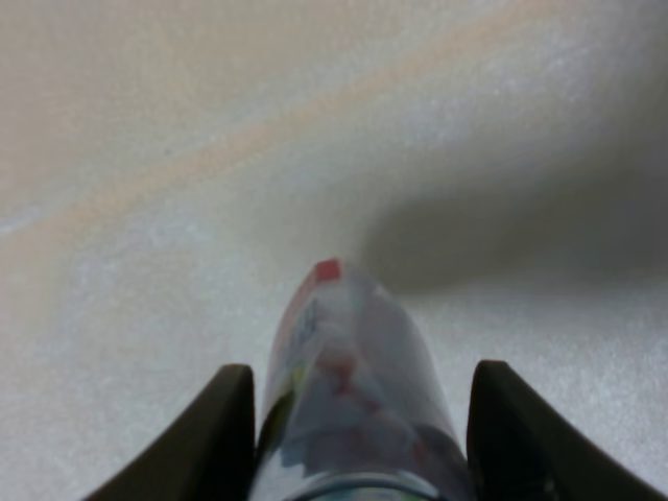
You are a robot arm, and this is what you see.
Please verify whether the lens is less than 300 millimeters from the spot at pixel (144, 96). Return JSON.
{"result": true}
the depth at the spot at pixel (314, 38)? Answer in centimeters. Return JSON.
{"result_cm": 15.5}
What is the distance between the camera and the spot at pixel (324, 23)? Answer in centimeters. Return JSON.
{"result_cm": 15.3}
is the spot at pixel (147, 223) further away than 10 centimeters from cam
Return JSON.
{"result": true}
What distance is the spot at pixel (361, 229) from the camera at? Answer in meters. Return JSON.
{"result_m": 0.170}
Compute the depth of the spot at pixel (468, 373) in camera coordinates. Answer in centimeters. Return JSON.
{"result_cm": 18.0}
